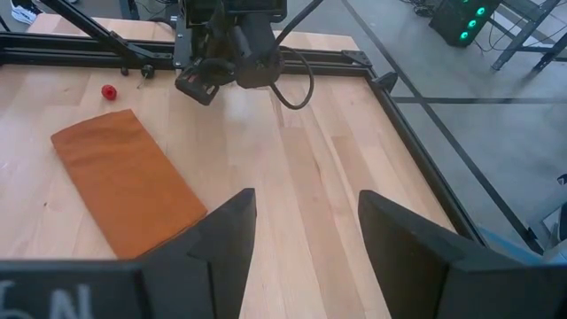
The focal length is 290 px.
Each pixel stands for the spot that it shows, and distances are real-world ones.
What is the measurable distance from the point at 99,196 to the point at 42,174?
0.09 meters

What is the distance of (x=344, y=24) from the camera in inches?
109.50

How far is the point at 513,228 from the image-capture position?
152.7cm

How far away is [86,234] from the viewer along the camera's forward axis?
0.34 m

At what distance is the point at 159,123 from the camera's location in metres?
0.48

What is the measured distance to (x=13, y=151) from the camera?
396 mm

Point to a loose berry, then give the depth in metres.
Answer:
(109, 91), 0.487 metres

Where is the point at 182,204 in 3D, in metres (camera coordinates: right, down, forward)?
(-0.135, 0.061, 0.382)

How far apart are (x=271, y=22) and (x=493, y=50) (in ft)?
11.32

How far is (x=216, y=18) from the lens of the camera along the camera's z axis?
380 millimetres

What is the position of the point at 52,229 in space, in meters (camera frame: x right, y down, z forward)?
(-0.275, 0.086, 0.339)

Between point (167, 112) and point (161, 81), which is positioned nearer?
point (167, 112)

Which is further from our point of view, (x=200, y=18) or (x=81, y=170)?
(x=200, y=18)

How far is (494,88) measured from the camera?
8.233ft

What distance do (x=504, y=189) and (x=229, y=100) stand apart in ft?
6.14

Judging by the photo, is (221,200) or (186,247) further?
(221,200)

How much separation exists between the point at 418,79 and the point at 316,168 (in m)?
2.28

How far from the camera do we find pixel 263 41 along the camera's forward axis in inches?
12.88
